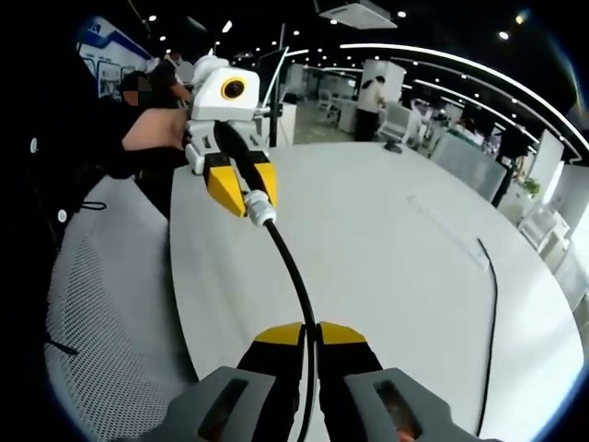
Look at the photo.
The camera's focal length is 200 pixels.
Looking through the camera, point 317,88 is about 441 cm away.
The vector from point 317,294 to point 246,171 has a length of 19 cm.
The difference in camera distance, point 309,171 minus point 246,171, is 36 cm.
